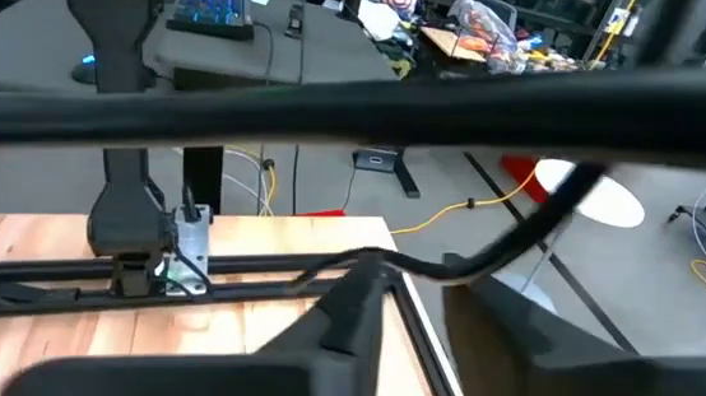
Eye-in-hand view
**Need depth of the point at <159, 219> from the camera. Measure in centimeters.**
47.7

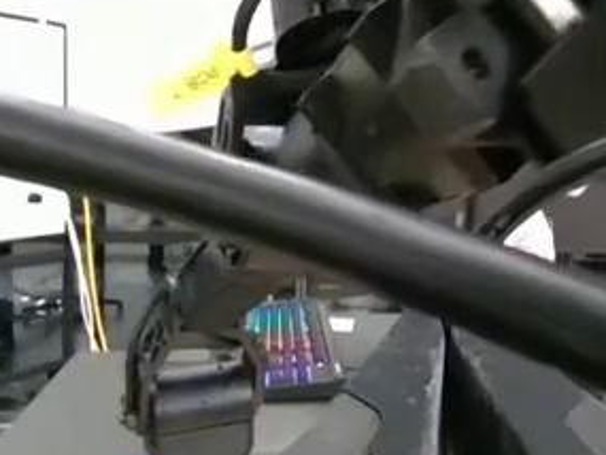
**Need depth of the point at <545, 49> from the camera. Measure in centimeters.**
13.0

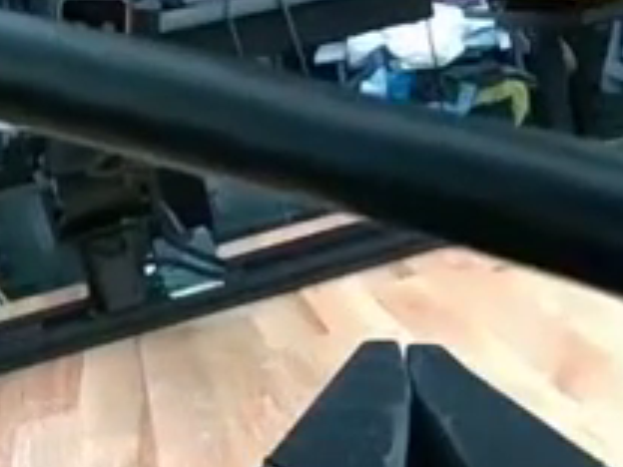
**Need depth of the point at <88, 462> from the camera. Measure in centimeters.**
57.0

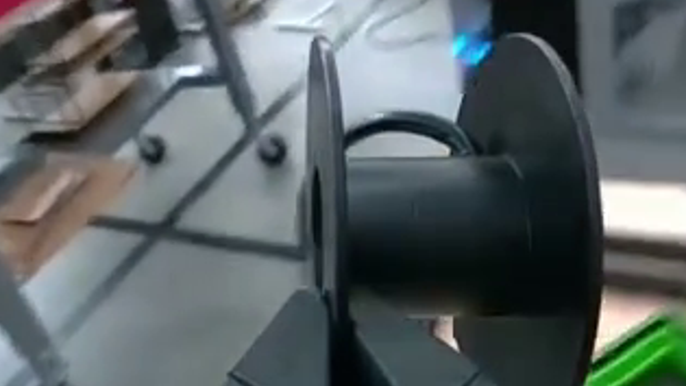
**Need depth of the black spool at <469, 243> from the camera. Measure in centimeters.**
12.6

